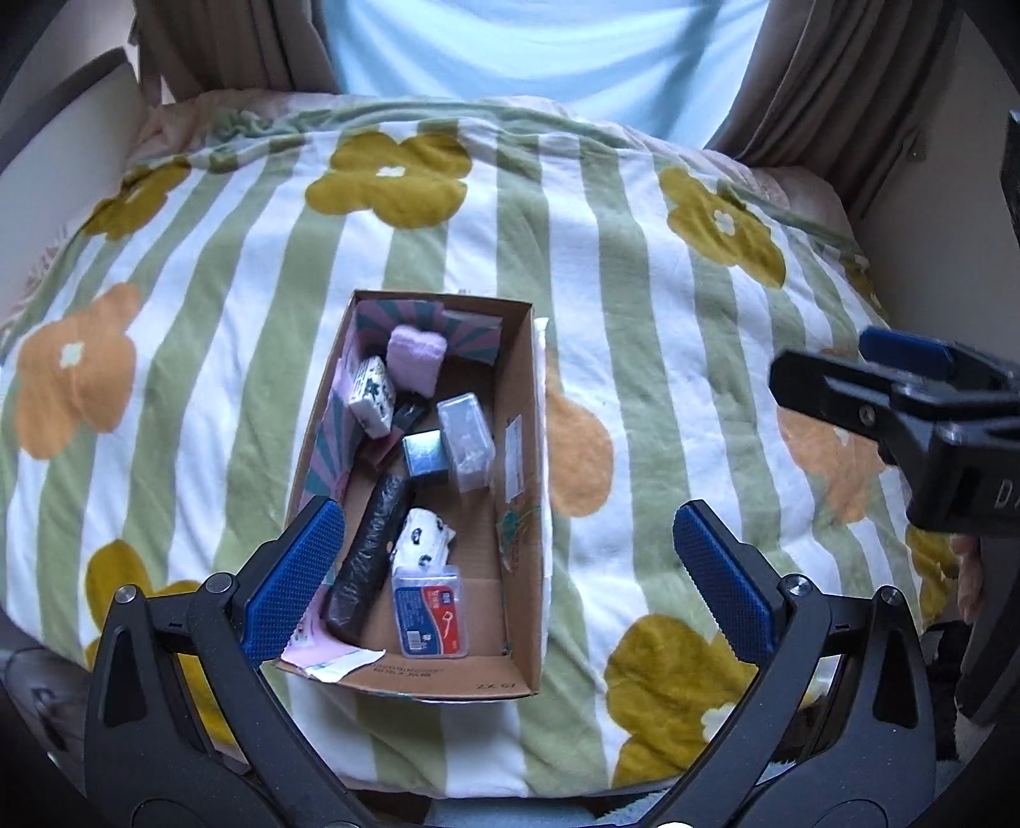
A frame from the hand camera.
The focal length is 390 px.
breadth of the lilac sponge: 50 mm.
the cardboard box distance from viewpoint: 289 mm.
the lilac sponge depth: 334 mm.
